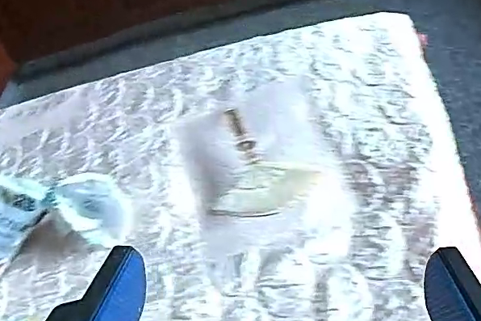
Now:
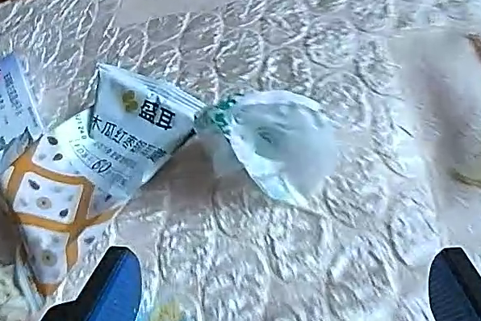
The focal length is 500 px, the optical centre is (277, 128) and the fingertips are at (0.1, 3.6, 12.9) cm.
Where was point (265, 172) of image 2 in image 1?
[88, 228]
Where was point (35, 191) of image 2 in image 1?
out of view
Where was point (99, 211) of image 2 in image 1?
out of view
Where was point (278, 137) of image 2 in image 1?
[95, 204]
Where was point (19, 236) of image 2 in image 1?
out of view
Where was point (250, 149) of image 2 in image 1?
[76, 213]
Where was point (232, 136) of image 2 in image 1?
[61, 206]
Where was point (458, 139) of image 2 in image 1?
[214, 185]
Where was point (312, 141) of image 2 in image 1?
[117, 203]
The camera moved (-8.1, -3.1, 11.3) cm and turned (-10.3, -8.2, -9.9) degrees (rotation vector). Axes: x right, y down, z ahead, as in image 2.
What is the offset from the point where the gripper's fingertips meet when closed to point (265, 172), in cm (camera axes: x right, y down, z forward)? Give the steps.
Same point in image 1: (88, 228)
Lens distortion: too large to triangulate
Estimated depth ≈ 22.4 cm
Right of the camera = (x - centre x) · depth / focal length = (265 - 277) · 22.4 / 500 = -0.5 cm
Down from the camera = (y - centre y) · depth / focal length = (172 - 128) · 22.4 / 500 = 2.0 cm
From the fingertips = (right, down, depth) - fingertips = (-0.5, 2.0, 22.4) - (0.1, 3.6, 12.9) = (-0.6, -1.6, 9.5) cm
Between the fingers? no
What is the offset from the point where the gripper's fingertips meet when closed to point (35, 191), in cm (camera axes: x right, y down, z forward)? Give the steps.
Same point in image 1: out of view, so can't triangulate
Estimated depth ≈ 23.3 cm
Right of the camera ≈ -12.4 cm
Down from the camera ≈ 3.2 cm
From the fingertips = (right, down, depth) - fingertips = (-12.4, 3.2, 23.3) - (0.1, 3.6, 12.9) = (-12.5, -0.4, 10.4) cm
Between the fingers? no
